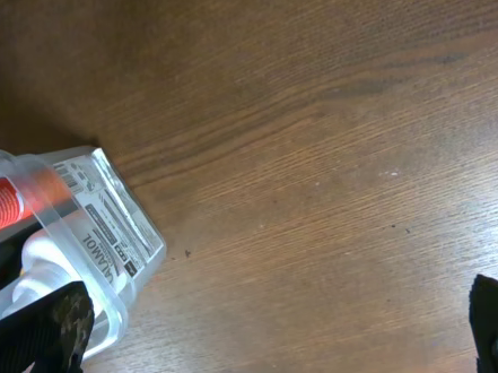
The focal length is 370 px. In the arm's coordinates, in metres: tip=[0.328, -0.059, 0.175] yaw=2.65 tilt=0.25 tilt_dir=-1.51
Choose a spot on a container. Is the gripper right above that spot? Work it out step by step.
Container: at (101, 218)
Where the gripper would land: (300, 161)
Offset right in the image ≈ -0.129 m
Offset up in the image ≈ -0.032 m
Image right, in the arm's axes = (cos(yaw), sin(yaw)) = (cos(2.65), sin(2.65)) = (-0.882, 0.472)
Image up, in the arm's axes = (-sin(yaw), cos(yaw)) = (-0.472, -0.882)
Move = offset right · image right + offset up · image up = -0.129 · (-0.882, 0.472) + (-0.032) · (-0.472, -0.882) = (0.129, -0.033) m
New position = tip + move = (0.328, -0.059) + (0.129, -0.033) = (0.457, -0.092) m
Length of the move = √(0.129² + (-0.033)²) = 0.133 m
Lined up (within 0.02 m)? 0.133 ≥ 0.02, so no
